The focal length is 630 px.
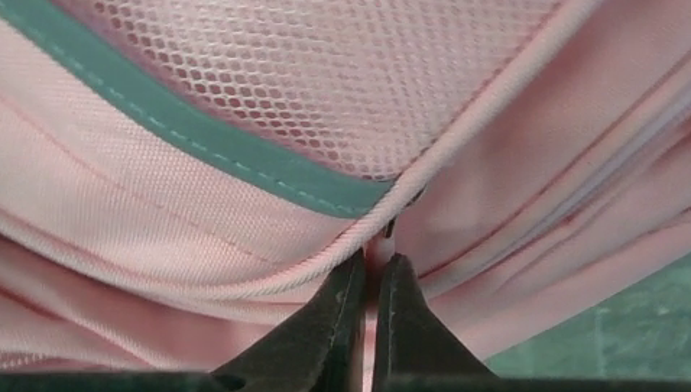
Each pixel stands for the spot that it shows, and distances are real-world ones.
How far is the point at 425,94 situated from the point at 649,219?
0.078 m

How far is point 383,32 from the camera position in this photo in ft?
0.352

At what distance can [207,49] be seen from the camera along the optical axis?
113 mm

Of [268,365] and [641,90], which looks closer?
[268,365]

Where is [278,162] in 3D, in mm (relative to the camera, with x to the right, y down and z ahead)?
(-12, -6, 119)

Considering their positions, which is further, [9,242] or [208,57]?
[9,242]

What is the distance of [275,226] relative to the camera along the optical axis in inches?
5.10

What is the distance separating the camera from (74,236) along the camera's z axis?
0.149m

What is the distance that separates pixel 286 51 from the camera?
0.364 ft

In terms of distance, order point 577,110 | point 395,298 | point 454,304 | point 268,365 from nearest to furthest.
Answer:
1. point 268,365
2. point 395,298
3. point 577,110
4. point 454,304

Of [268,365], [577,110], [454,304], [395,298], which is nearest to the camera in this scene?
[268,365]

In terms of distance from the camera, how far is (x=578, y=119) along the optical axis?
132mm

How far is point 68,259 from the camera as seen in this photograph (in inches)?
5.99

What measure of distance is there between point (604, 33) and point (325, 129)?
0.059 metres

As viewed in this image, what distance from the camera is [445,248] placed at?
0.153 metres

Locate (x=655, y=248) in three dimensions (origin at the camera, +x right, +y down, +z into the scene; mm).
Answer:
(84, 14, 163)

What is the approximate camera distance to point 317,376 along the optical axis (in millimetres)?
77

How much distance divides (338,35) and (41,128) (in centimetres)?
7.1

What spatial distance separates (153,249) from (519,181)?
0.276 feet

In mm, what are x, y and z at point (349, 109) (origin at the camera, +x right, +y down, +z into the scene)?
(1, -16, 116)

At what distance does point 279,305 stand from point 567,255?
0.076 metres

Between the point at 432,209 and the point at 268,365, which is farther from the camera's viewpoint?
the point at 432,209

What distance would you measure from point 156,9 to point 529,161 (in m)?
0.083
